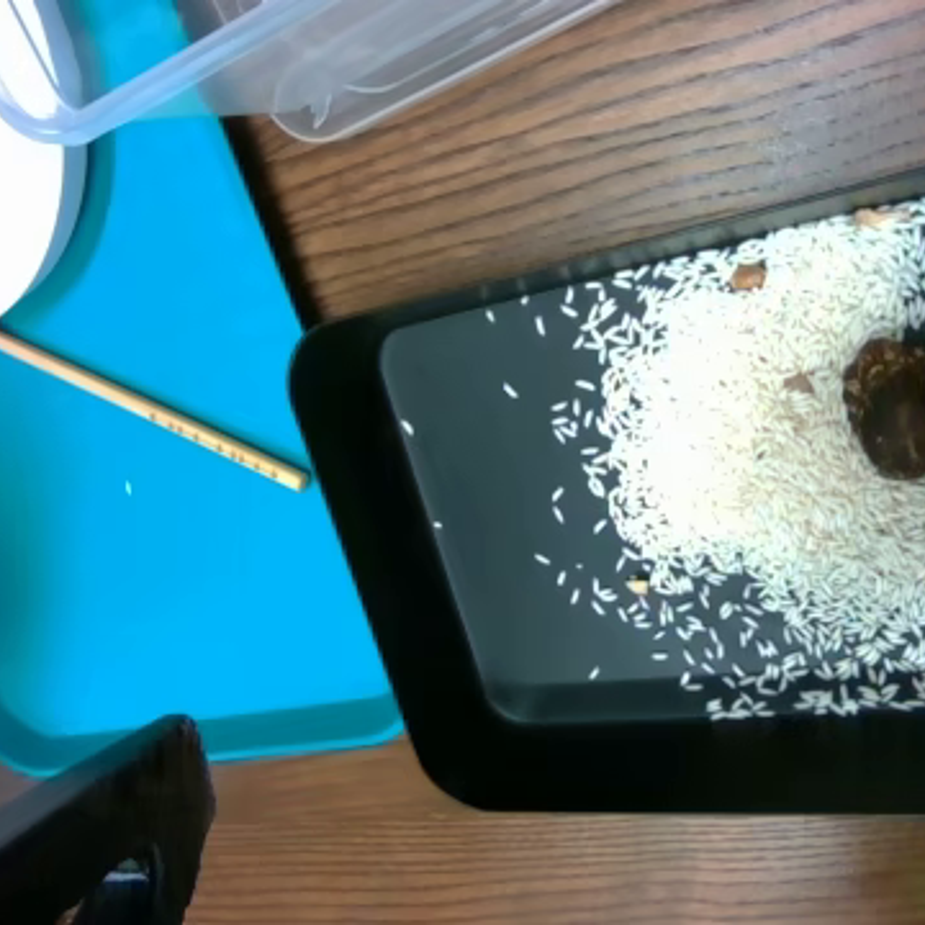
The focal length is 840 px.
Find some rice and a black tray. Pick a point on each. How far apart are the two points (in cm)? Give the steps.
Rice: at (795, 515), depth ≈ 27.3 cm
Black tray: at (345, 412), depth ≈ 29.4 cm
Gap in the image plane ≈ 15.7 cm
Depth gap = 29.4 - 27.3 = 2.1 cm
Total distance = sqrt(gap in the image plane^2 + depth gap^2) = sqrt(15.7^2 + 2.1^2) = 15.8 cm
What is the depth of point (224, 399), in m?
0.335
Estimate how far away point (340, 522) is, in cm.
28.8
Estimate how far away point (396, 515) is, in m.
0.313
